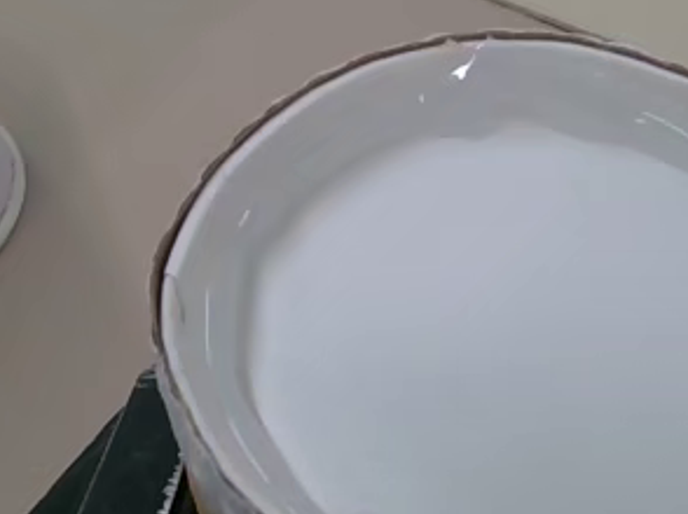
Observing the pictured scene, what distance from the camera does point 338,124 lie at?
72mm

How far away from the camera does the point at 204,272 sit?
2.65 inches

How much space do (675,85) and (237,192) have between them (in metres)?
0.034

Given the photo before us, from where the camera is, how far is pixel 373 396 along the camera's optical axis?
0.062m

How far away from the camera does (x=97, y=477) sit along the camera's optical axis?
69 mm

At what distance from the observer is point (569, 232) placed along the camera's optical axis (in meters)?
0.070

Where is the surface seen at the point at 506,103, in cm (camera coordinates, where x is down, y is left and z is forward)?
(-1.2, -1.3, 7.2)

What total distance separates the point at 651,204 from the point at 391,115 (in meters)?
0.021

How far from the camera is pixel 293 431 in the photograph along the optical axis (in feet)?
0.199

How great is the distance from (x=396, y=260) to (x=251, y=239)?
11mm

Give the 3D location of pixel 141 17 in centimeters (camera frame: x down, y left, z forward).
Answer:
(-6.1, 5.1, 24.3)

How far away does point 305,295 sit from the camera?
6.7 cm

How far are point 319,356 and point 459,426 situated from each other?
1.1cm

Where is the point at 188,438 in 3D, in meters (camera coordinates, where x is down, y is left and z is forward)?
(0.012, 0.010, 0.062)

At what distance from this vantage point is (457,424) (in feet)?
0.200

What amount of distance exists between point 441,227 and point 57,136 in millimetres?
160

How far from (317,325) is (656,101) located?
0.103ft

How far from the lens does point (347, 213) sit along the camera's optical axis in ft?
0.233
